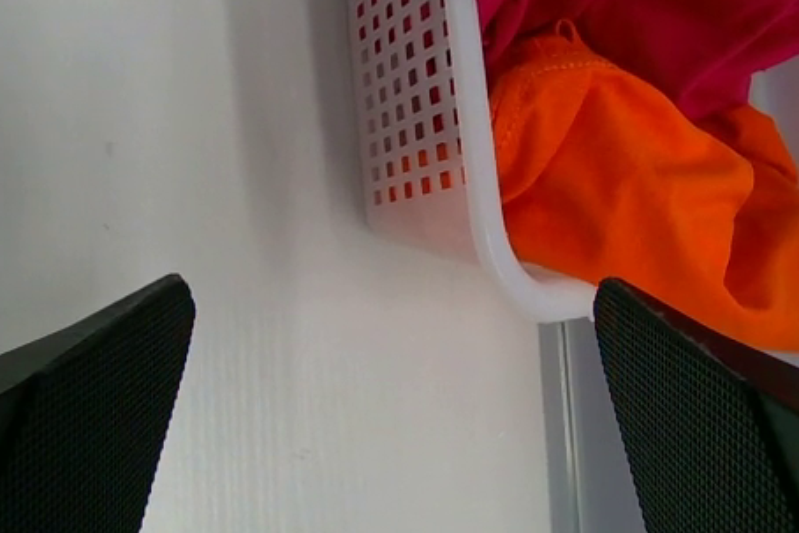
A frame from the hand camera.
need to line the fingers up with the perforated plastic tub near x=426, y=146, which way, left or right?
right
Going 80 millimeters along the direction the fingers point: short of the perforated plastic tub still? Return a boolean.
true
